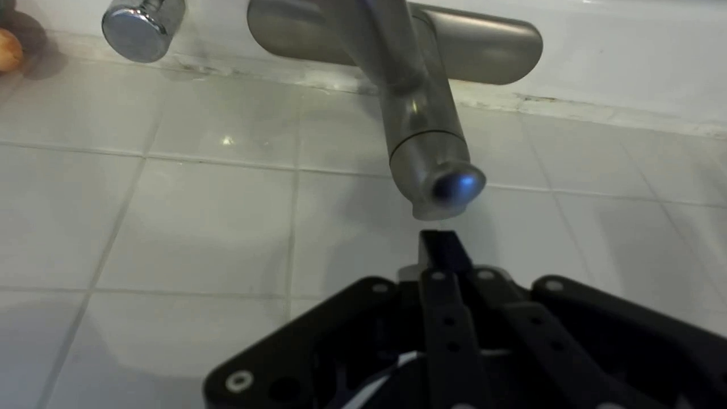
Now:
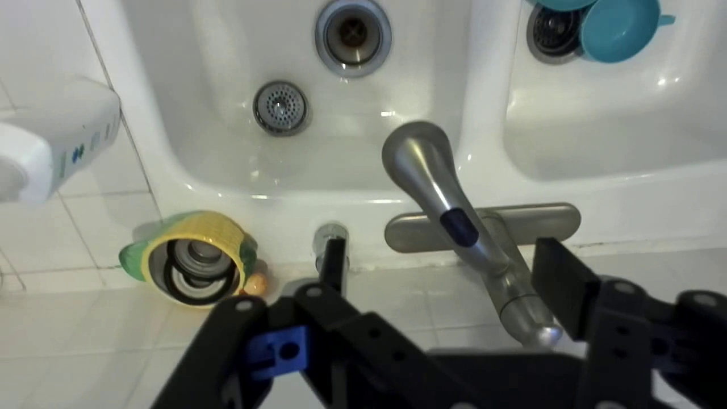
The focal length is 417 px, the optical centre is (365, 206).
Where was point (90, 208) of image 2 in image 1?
out of view
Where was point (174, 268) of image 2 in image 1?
out of view
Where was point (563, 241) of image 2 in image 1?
[508, 85]
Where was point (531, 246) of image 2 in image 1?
[466, 86]
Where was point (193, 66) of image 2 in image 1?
out of view
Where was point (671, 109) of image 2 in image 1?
out of view
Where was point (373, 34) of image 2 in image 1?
out of view
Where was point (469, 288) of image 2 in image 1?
[365, 125]
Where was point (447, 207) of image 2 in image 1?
out of view
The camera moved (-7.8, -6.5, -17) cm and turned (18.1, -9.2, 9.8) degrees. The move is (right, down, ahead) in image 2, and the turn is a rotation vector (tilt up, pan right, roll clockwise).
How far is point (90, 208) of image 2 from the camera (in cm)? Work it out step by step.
Match in image 1: out of view, so can't triangulate
Depth by eye: about 52.6 cm
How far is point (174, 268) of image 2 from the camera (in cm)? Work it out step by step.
Match in image 1: out of view, so can't triangulate
Depth by eye: about 51.7 cm
